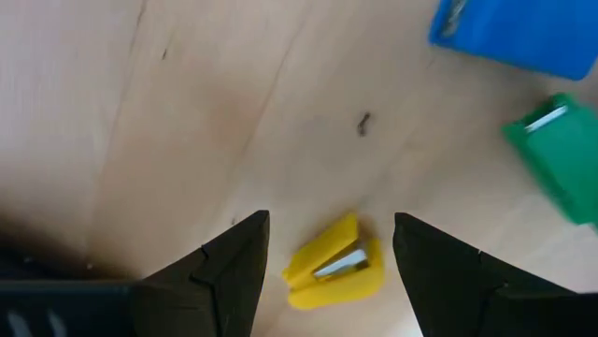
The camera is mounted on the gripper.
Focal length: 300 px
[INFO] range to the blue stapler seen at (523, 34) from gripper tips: 0.08 metres
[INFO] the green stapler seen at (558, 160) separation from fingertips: 0.07 metres
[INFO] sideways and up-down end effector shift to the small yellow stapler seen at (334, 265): right by 0.00 metres / down by 0.02 metres
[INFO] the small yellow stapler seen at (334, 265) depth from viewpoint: 0.12 metres
